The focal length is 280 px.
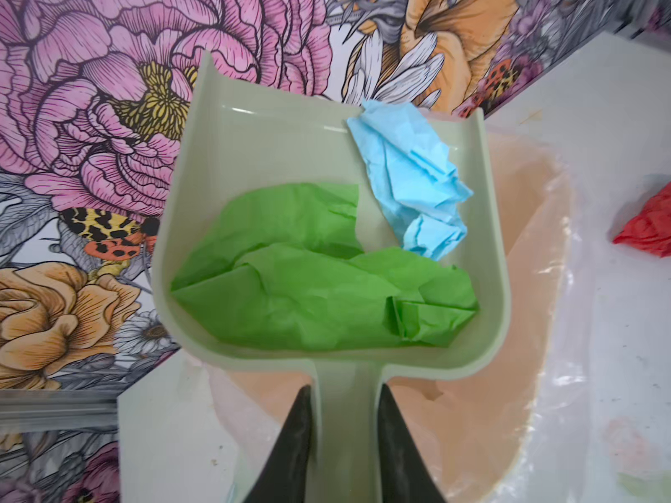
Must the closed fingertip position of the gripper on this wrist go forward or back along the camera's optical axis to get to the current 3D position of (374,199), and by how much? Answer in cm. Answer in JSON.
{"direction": "forward", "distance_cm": 4.4}

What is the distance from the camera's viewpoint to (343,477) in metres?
0.078

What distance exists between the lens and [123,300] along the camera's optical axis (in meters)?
0.430

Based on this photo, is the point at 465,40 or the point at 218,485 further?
the point at 218,485

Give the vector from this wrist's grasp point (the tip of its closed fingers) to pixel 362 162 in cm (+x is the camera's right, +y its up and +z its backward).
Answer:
(1.1, 9.0, -4.7)

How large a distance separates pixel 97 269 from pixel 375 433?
1.423 feet

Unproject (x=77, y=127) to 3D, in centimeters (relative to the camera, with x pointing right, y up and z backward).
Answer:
(-23.7, 10.7, -26.5)

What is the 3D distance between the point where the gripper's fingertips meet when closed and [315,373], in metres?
0.022

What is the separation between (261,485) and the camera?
6.2 centimetres

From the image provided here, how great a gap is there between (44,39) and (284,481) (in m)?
0.331

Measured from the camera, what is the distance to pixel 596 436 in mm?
300

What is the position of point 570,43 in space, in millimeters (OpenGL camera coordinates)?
(435, 360, -497)

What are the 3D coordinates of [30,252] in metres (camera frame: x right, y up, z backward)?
(-0.336, 0.000, -0.323)

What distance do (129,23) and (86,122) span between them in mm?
93

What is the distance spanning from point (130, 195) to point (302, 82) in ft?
0.756

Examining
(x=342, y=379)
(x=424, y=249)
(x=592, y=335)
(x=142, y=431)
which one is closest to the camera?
(x=342, y=379)

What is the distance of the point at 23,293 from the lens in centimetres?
35.3

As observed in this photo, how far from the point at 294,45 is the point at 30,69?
0.221 meters

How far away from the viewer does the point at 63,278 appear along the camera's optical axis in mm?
363

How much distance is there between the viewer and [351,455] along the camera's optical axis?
7.9 cm

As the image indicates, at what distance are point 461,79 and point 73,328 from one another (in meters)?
0.678

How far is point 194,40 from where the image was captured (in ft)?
0.847

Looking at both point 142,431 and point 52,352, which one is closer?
point 52,352

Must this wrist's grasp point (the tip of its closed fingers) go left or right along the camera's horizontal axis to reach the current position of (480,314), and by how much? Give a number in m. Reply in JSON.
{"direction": "right", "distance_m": 0.055}

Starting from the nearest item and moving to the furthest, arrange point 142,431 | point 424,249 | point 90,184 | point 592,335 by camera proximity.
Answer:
point 424,249 < point 90,184 < point 592,335 < point 142,431

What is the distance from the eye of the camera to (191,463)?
0.459m

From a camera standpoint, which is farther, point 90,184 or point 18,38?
point 90,184
